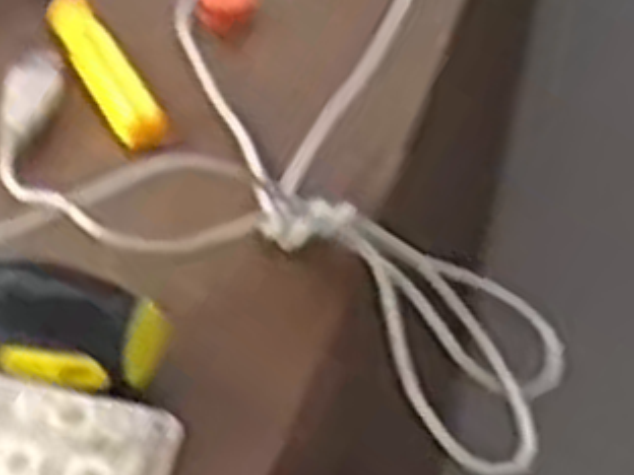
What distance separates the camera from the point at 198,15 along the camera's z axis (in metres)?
0.566

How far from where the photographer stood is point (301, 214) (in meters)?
0.483

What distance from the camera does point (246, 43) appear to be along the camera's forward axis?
1.861ft

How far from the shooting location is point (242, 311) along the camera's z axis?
479 mm

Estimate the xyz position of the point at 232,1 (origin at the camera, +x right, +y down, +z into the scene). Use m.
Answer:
(-0.030, -0.083, 0.572)

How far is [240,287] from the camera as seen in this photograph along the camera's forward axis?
1.589 ft

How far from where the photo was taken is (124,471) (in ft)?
1.360

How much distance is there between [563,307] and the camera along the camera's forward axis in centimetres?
74.3

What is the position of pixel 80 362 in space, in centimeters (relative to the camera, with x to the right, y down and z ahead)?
(-6.4, 3.4, 43.3)

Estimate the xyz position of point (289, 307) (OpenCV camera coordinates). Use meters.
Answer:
(-0.008, 0.021, 0.486)

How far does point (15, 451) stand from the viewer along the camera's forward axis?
1.339 feet

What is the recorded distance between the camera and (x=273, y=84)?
557 mm
